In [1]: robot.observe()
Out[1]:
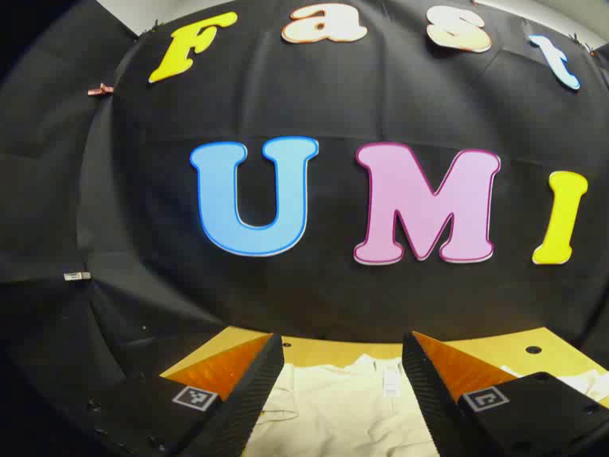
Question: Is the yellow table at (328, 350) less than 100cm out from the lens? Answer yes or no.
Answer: Yes.

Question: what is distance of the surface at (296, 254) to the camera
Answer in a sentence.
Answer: Seen from the camera, the surface at (296, 254) lies at a depth of 63.2cm.

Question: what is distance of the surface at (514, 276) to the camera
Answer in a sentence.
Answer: Measured from the camera, the surface at (514, 276) is 47.6cm away.

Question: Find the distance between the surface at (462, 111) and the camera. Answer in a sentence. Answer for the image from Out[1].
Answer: The estimated depth of the surface at (462, 111) from the camera is 45.1cm.

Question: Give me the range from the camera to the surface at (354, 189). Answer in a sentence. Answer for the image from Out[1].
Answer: The surface at (354, 189) appears at a camera distance of 55.4cm.

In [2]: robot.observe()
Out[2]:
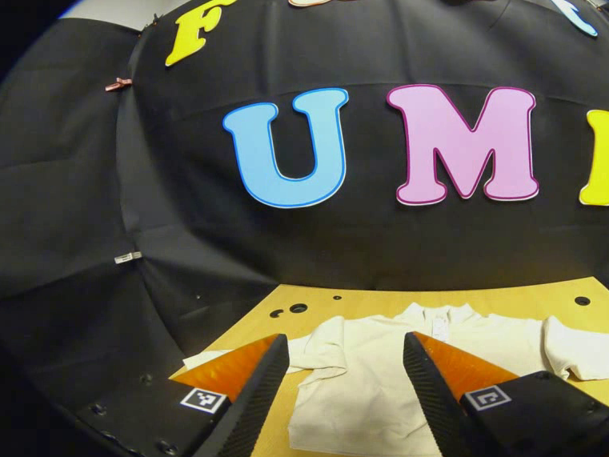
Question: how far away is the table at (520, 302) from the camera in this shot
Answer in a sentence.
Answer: The camera sees the table at (520, 302) at a depth of 48.8cm.

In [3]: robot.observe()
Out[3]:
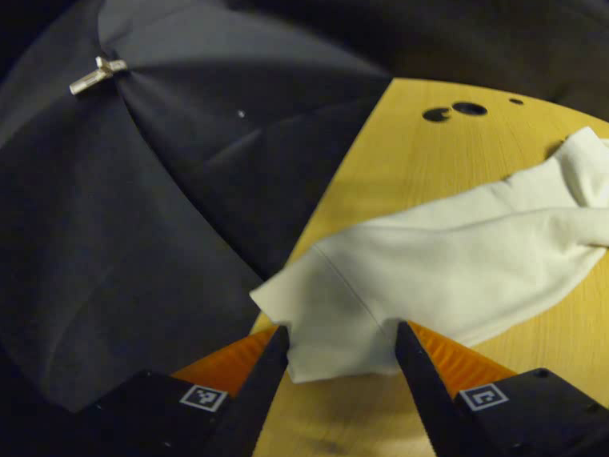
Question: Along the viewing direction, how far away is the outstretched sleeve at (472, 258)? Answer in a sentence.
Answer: The estimated depth of the outstretched sleeve at (472, 258) from the camera is 14.2cm.

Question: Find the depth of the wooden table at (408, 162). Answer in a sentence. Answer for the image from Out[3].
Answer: The wooden table at (408, 162) appears at a camera distance of 24.7cm.

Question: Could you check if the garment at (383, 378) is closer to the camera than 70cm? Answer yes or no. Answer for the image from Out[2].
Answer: Yes.

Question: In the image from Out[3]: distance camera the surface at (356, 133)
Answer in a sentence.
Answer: The estimated depth of the surface at (356, 133) from the camera is 49.3cm.

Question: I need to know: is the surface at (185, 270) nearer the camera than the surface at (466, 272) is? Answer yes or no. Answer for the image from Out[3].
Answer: No.

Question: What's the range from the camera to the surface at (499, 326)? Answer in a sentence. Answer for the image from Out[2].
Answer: The range from the camera to the surface at (499, 326) is 40.9cm.

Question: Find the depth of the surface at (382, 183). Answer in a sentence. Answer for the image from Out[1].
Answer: The surface at (382, 183) lies at roughly 53.2cm from the camera.

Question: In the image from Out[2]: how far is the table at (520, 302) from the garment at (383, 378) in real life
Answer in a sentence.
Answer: The actual distance between the garment at (383, 378) and the table at (520, 302) is close to 45.6cm.

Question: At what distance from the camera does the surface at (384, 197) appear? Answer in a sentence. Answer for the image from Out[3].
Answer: The surface at (384, 197) appears at a camera distance of 22.6cm.

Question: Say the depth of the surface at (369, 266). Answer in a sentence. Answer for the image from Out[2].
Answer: The distance from the camera to the surface at (369, 266) is 71.5cm.

